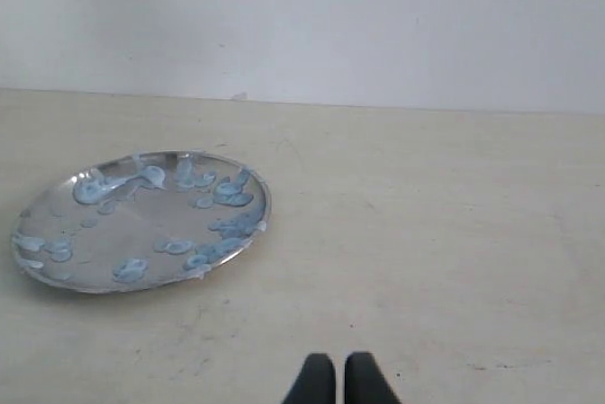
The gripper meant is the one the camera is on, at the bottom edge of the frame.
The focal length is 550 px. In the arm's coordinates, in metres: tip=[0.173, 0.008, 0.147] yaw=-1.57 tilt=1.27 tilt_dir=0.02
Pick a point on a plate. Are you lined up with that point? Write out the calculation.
Plate: at (140, 219)
Where the gripper would land, going straight down: below the image
Gap right in the image ≈ -0.176 m
Gap up in the image ≈ 0.310 m
Image right, in the arm's axes = (cos(yaw), sin(yaw)) = (cos(-1.57), sin(-1.57)) = (0.001, -1.000)
Image up, in the arm's axes = (-sin(yaw), cos(yaw)) = (1.000, 0.001)
Move = gap right × image right + gap up × image up = -0.176 × (0.001, -1.000) + 0.310 × (1.000, 0.001) = (0.310, 0.176) m
Target = tip + move = (0.173, 0.008) + (0.310, 0.176) = (0.483, 0.184) m
Distance to move = √(0.310² + 0.176²) = 0.356 m
Lined up (within 0.02 m)? 0.356 ≥ 0.02, so no
